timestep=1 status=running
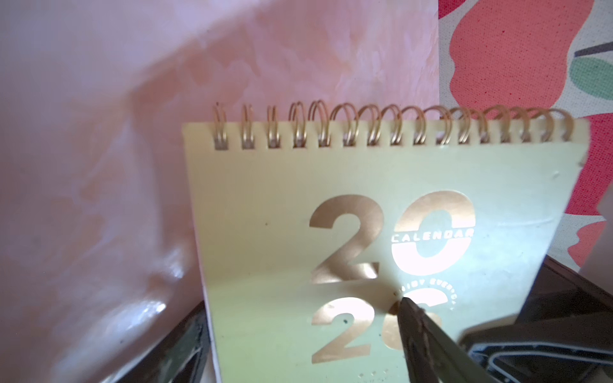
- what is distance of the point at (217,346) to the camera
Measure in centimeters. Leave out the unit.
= 8.3
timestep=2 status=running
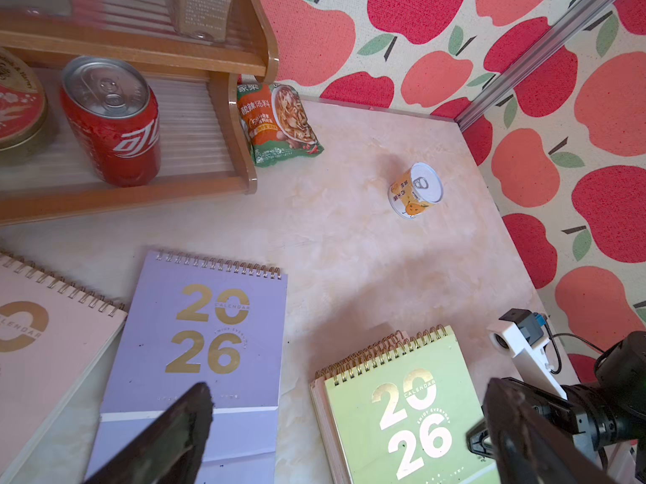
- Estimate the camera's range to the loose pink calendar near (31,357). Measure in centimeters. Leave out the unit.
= 24.1
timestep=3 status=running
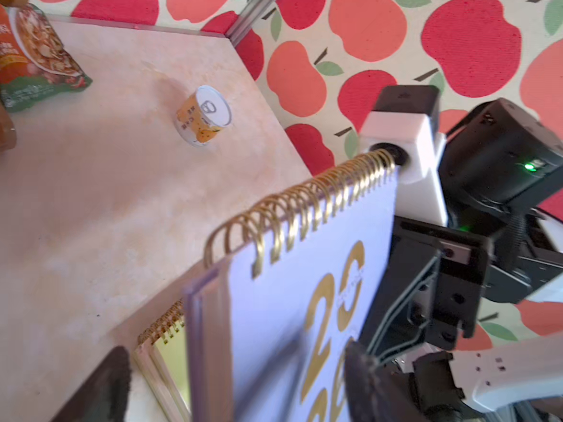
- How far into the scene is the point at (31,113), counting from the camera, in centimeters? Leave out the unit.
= 32.2
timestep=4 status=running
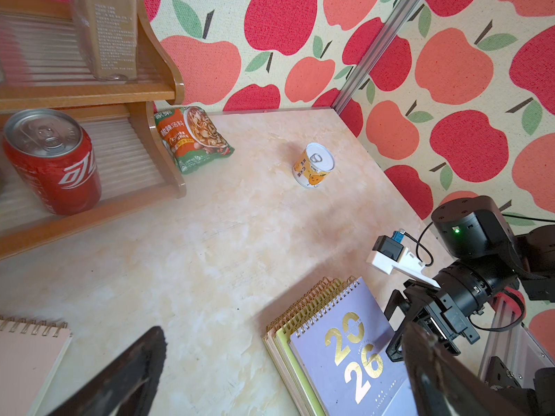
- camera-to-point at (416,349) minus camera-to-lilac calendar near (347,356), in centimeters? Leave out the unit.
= -21.5
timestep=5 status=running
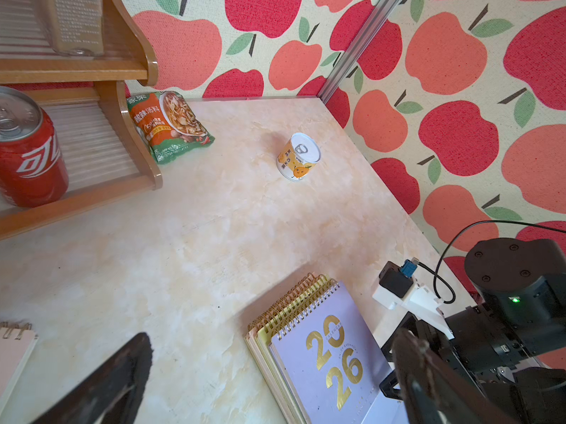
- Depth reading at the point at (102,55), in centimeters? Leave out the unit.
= 21.6
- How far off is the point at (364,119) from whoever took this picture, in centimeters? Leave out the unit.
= 77.5
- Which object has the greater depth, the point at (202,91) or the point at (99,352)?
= point at (202,91)
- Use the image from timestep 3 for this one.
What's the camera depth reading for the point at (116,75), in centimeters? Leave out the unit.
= 43.8
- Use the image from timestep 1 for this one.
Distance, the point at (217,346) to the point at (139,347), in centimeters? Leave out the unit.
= 3.1
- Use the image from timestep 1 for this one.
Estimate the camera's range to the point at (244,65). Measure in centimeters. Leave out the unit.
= 9.5
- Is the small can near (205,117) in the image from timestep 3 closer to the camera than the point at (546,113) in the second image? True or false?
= true
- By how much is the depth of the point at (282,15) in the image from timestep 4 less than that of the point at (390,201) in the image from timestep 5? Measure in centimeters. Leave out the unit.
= 21.0
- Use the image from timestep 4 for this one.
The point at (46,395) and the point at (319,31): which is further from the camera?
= point at (319,31)
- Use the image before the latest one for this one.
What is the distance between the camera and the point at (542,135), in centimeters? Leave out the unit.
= 50.3
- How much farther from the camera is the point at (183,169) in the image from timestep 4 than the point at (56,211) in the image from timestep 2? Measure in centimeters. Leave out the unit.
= 12.0
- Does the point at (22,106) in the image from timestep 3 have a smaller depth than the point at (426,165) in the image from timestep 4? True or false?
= true
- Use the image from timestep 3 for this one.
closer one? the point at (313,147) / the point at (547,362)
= point at (547,362)
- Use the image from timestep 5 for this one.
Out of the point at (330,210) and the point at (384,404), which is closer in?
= point at (384,404)
